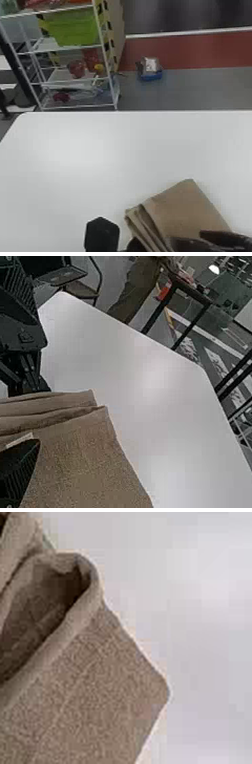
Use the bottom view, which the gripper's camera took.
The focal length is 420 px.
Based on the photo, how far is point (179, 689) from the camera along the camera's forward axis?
0.42 m

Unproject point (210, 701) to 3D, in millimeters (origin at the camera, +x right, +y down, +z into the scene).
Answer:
(94, 72, 488)

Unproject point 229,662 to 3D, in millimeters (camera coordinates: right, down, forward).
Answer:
(121, 29, 511)

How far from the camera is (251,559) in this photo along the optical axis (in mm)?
502

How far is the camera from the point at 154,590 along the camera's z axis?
0.36 m

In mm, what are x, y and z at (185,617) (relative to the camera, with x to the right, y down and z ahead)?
(55, -19, 410)

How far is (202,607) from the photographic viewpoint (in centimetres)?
43.4

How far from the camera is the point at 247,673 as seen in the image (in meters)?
0.56

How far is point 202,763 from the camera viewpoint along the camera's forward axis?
0.50 m

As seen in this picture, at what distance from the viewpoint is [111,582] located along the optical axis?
320mm

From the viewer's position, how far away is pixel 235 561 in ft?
1.56

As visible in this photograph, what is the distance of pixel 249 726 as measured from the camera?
0.60m

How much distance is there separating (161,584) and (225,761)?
0.29 metres
